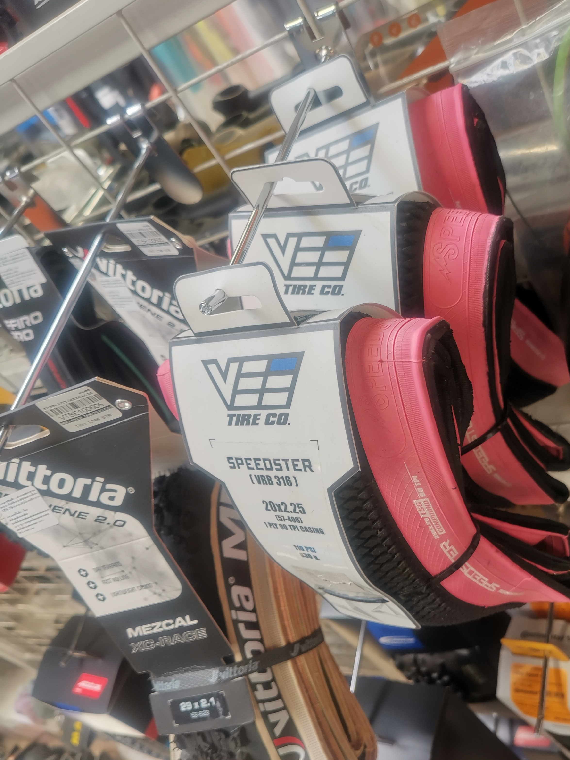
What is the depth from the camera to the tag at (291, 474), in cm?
32.4
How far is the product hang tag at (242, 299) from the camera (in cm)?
28.1
